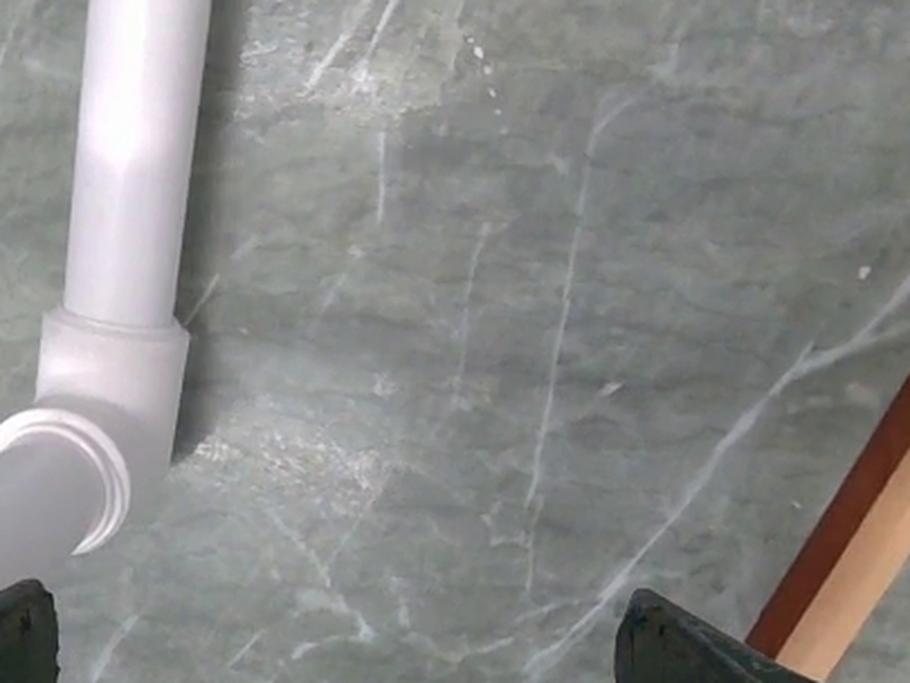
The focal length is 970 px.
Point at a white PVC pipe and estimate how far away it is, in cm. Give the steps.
Location: (149, 5)
Edges: (79, 126), (193, 136)
Span in the image = √((193 - 79)² + (136 - 126)²) = 114 px
Actual span ≈ 2.4 cm
Distance from the camera = focal length · actual span / span in the image = 970 · 2.4 / 114 = 20.4 cm
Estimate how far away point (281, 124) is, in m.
0.226
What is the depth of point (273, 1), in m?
0.218
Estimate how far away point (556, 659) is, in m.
0.264
